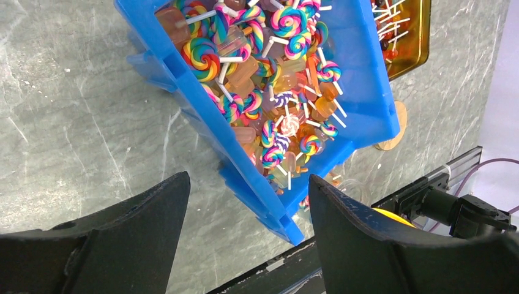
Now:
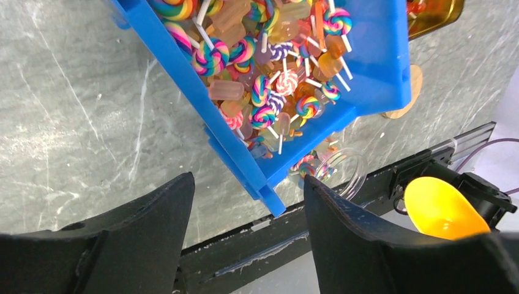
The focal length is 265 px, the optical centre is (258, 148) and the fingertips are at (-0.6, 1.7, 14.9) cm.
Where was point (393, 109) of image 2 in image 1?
[385, 139]
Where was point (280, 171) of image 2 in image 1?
[292, 204]
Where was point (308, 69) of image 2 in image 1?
[307, 112]
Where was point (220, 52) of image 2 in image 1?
[236, 104]
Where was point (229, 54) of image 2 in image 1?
[243, 104]
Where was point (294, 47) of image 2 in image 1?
[293, 94]
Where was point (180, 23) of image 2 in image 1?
[206, 83]
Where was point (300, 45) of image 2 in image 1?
[299, 93]
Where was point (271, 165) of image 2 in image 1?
[283, 199]
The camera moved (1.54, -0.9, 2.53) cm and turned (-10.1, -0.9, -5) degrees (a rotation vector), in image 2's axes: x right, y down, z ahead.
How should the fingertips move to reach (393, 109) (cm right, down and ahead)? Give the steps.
Match in image 1: (385, 139)
Lens distortion: small
Without the rotation = (385, 139) rotated by (10.1, 0.9, 5) degrees = (395, 103)
Shift in y = 103 − 109 = -6 px, too small to triangulate
Depth ≈ 23.3 cm
Right of the camera = (x − centre x) × depth ÷ focal length = (393 − 258) × 23.3 ÷ 265 = 11.9 cm
Down from the camera = (y − centre y) × depth ÷ focal length = (109 − 148) × 23.3 ÷ 265 = -3.4 cm
From the fingertips = (right, down, depth) − fingertips = (11.9, -3.4, 23.3) − (-0.6, 1.7, 14.9) = (12.5, -5.1, 8.4) cm
Would closing now pinch that exact spot? no
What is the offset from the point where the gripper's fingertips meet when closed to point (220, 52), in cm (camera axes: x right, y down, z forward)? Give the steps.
Match in image 1: (236, 104)
Lens distortion: small
Without the rotation = (236, 104) rotated by (10.1, 0.9, 5) degrees = (245, 52)
Shift in x = 245 − 220 = 25 px
Pixels from centre = 245 − 258 = -13 px
Depth = (focal length × move right − pixels from centre × move ahead) ÷ shift = (265 × 1.54 − (-13) × 2.53) ÷ 25 = (408.1 − (-32.89)) ÷ 25 = 440.99 ÷ 25 = 17.6 cm
Right of the camera = (x − centre x) × depth ÷ focal length = (220 − 258) × 17.6 ÷ 265 = -2.5 cm
Down from the camera = (y − centre y) × depth ÷ focal length = (52 − 148) × 17.6 ÷ 265 = -6.4 cm
From the fingertips = (right, down, depth) − fingertips = (-2.5, -6.4, 17.6) − (-0.6, 1.7, 14.9) = (-1.9, -8.1, 2.7) cm
Would closing now pinch that exact spot? no
